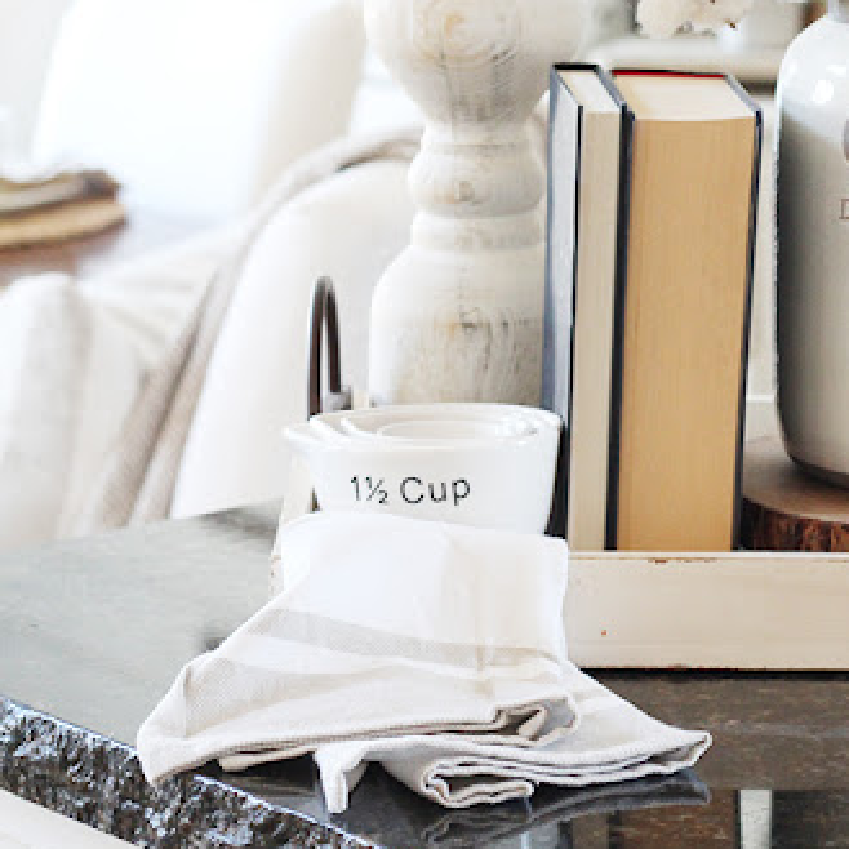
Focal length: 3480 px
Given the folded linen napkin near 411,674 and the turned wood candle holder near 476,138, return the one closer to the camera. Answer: folded linen napkin
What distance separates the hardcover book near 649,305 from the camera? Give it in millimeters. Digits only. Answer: 1805
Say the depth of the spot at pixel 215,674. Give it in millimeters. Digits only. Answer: 1677
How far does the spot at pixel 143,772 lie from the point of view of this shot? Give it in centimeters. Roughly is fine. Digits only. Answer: 167
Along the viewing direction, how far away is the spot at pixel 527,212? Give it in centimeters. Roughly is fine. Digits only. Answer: 199
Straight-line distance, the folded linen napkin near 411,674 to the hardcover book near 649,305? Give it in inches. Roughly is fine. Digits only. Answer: 10
